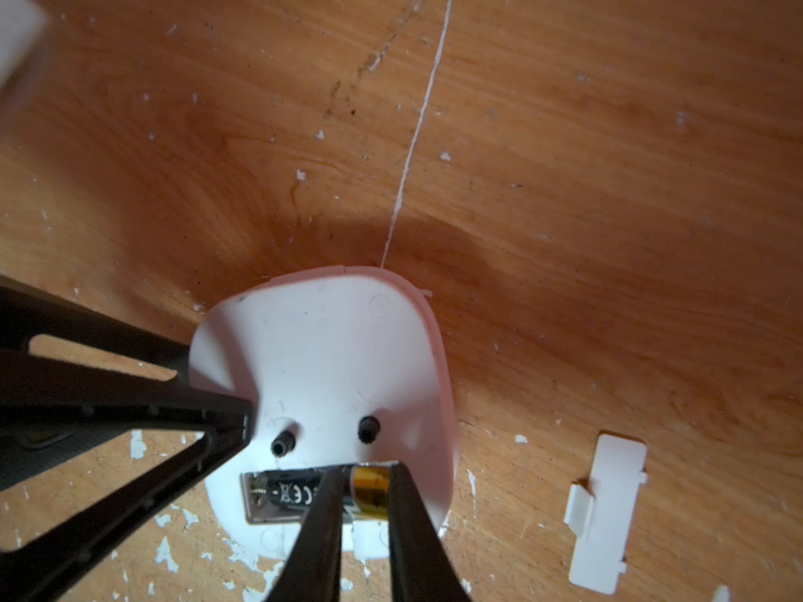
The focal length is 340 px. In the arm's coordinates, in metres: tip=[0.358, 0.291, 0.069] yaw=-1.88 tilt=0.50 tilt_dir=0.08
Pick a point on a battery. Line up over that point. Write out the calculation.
Battery: at (367, 486)
Where the gripper would land: (373, 472)
Gap right in the picture: about -0.002 m
Gap up in the picture: about -0.004 m
Picture right, in the arm's axes = (cos(yaw), sin(yaw)) = (cos(-1.88), sin(-1.88)) = (-0.304, -0.953)
Picture up, in the arm's axes = (-sin(yaw), cos(yaw)) = (0.953, -0.304)
Move = gap right * picture right + gap up * picture up = -0.002 * (-0.304, -0.953) + (-0.004) * (0.953, -0.304) = (-0.003, 0.003) m
Goal = tip + move = (0.358, 0.291) + (-0.003, 0.003) = (0.355, 0.294) m
Distance to move = sqrt((-0.003)^2 + 0.003^2) = 0.004 m
Already lined up (within 0.02 m)? 0.004 < 0.02, so yes
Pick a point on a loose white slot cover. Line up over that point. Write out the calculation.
Loose white slot cover: at (604, 505)
Where the gripper would land: (373, 472)
Gap right in the picture: about 0.083 m
Gap up in the picture: about -0.027 m
Picture right, in the arm's axes = (cos(yaw), sin(yaw)) = (cos(-1.88), sin(-1.88)) = (-0.304, -0.953)
Picture up, in the arm's axes = (-sin(yaw), cos(yaw)) = (0.953, -0.304)
Move = gap right * picture right + gap up * picture up = 0.083 * (-0.304, -0.953) + (-0.027) * (0.953, -0.304) = (-0.051, -0.071) m
Goal = tip + move = (0.358, 0.291) + (-0.051, -0.071) = (0.307, 0.220) m
Distance to move = sqrt((-0.051)^2 + (-0.071)^2) = 0.087 m
Already lined up (within 0.02 m)? 0.087 >= 0.02, so no
